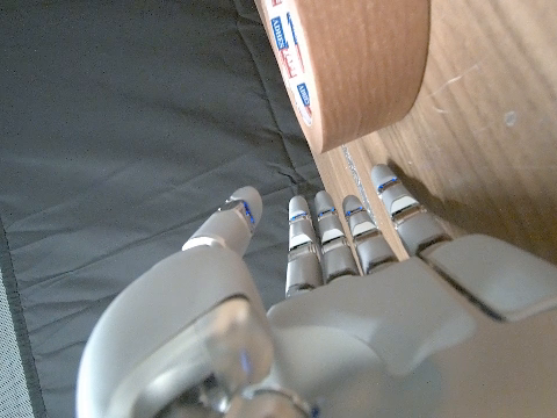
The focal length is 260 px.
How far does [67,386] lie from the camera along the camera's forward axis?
65.8cm

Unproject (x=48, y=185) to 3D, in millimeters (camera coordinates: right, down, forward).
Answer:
(-593, -55, 714)

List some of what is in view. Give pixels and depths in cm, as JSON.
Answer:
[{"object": "tape", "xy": [348, 58], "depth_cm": 10.3}]

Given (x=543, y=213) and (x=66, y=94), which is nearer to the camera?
(x=543, y=213)

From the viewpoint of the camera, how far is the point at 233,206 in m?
0.105

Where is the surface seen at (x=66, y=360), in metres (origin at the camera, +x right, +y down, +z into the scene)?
(-0.517, 0.343, 0.664)

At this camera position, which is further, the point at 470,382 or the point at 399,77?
the point at 399,77

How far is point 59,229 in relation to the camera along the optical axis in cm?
69.7

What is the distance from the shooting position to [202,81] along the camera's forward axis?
2.207 ft

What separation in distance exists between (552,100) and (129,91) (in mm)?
819

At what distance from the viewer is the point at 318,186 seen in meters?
0.600

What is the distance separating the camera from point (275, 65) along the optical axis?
2.141 ft

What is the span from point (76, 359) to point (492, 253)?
87.6 centimetres

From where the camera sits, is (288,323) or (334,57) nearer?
(288,323)

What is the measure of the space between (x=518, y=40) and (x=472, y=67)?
0.018 m

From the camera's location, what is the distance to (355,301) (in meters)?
0.060

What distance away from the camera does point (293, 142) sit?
62.3 cm

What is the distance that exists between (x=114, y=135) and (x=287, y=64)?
664 mm
